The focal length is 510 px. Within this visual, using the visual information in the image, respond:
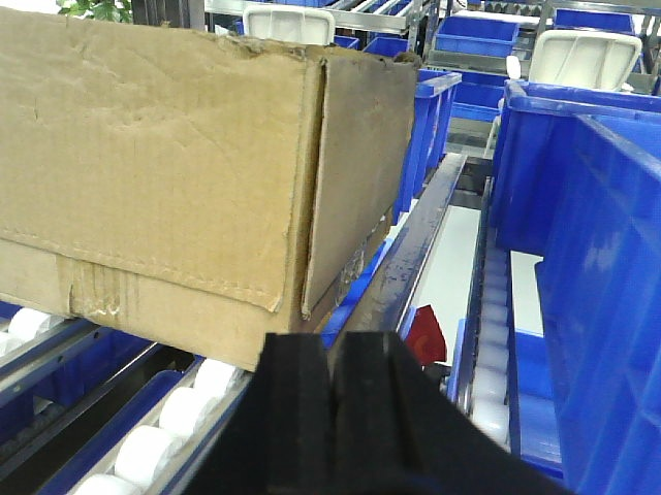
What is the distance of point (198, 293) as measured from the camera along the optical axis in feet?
1.04

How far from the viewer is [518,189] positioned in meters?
0.57

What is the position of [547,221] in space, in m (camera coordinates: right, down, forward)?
(0.243, -0.012, 0.571)

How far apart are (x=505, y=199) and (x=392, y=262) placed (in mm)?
190

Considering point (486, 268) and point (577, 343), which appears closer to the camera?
point (577, 343)

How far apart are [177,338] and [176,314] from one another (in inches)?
0.78

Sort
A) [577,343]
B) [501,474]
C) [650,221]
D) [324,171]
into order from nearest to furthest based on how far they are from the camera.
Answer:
[501,474], [650,221], [324,171], [577,343]

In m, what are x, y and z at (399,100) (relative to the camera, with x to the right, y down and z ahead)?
(0.063, -0.118, 0.461)

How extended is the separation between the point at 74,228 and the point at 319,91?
0.19m

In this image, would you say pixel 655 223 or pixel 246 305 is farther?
pixel 246 305

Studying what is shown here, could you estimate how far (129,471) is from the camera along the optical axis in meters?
0.26

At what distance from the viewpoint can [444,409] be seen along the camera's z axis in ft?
0.28

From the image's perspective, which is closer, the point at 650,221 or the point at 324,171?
the point at 650,221

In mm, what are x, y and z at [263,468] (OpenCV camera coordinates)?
(-9, 33, 71)

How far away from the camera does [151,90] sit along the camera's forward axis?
0.28 metres

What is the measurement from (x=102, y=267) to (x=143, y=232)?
0.05 m

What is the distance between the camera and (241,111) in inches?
10.43

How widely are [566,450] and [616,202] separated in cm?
14.4

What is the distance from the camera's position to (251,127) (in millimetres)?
266

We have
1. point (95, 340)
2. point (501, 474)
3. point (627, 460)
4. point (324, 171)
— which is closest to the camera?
point (501, 474)

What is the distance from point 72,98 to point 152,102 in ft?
0.18

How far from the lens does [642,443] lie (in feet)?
0.66

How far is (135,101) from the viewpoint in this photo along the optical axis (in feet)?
0.93
